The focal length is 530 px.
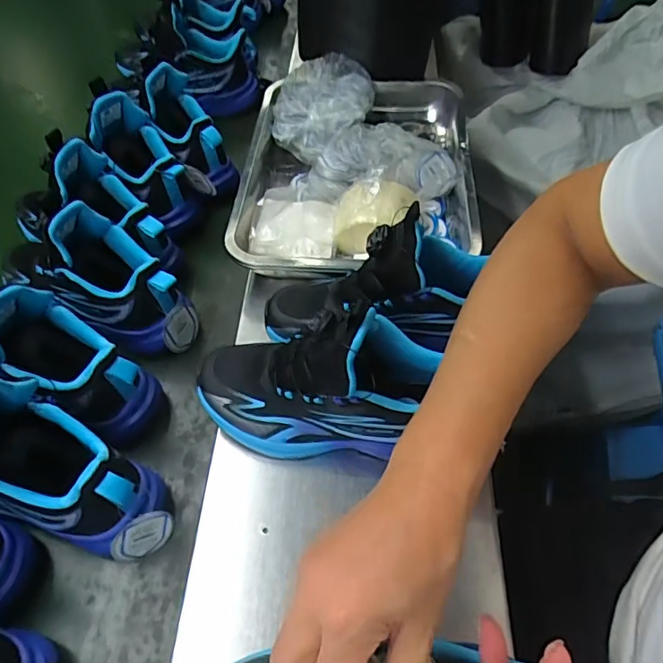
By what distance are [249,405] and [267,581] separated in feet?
0.44

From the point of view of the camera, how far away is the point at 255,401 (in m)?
0.44

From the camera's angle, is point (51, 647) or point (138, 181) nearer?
point (51, 647)

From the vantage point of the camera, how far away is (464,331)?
0.31 metres

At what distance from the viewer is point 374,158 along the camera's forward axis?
608mm

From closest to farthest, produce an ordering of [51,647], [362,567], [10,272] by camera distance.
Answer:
[362,567]
[51,647]
[10,272]

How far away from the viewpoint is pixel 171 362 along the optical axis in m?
0.55

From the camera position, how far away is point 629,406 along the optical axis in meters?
1.09

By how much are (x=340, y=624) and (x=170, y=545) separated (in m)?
0.25

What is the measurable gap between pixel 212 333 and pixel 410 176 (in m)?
0.29

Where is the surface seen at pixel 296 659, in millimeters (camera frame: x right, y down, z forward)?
(-16, 151, 243)

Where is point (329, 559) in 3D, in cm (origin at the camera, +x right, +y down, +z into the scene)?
(-0.1, 10.8, 25.1)

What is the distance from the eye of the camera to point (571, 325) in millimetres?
306

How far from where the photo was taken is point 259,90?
0.87 meters

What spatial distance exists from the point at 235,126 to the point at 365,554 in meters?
0.69

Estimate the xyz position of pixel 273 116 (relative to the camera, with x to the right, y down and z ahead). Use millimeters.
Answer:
(-77, -287, 708)

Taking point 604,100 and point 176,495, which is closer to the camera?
point 176,495

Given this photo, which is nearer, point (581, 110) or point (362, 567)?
point (362, 567)

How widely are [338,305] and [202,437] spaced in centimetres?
17.7

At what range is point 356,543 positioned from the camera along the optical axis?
25.3 cm

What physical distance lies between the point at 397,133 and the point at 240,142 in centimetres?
25.7

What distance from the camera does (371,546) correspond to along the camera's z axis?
24.9 centimetres

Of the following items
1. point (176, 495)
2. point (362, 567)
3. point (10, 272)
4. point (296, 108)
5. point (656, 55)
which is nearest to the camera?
point (362, 567)
